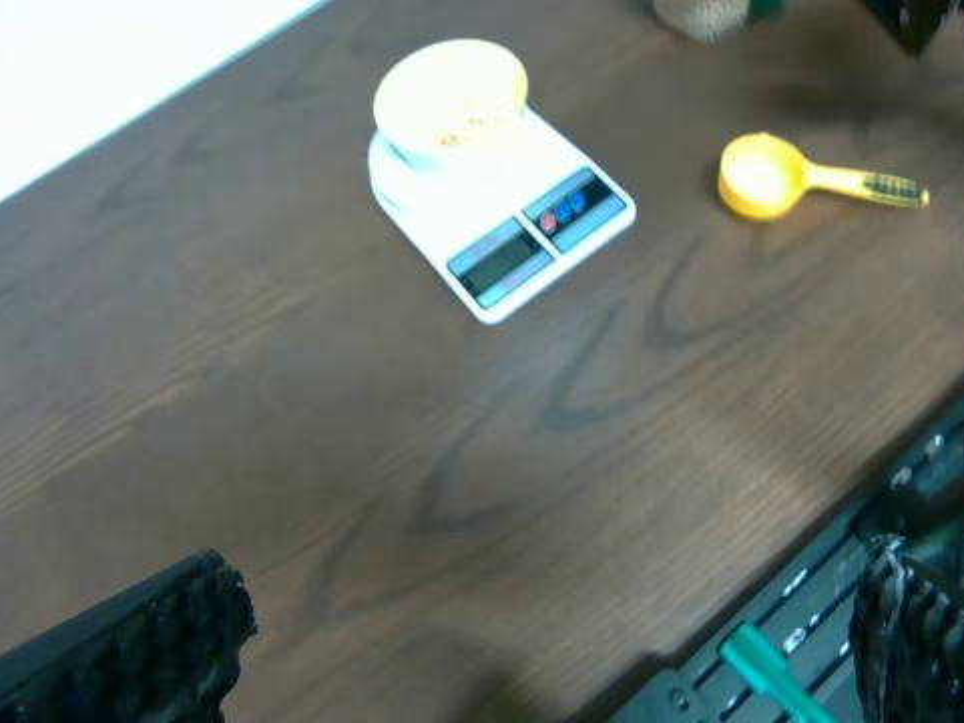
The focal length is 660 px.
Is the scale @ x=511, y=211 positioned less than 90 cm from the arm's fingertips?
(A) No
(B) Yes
(B) Yes
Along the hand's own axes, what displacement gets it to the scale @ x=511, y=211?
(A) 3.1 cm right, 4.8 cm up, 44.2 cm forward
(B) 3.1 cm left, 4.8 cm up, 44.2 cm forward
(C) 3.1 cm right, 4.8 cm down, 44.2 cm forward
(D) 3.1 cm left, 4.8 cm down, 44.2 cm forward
(D) 3.1 cm left, 4.8 cm down, 44.2 cm forward
